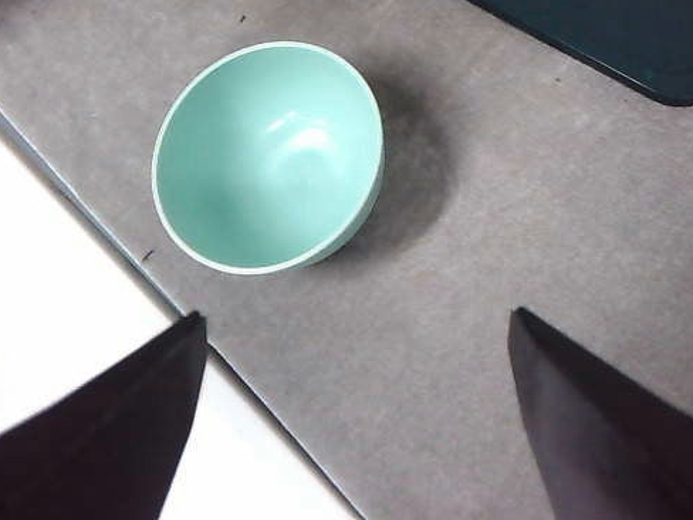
Measure the gap from the fingertips to the teal bowl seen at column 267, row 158. Use inches. Answer: approx 9.8 inches
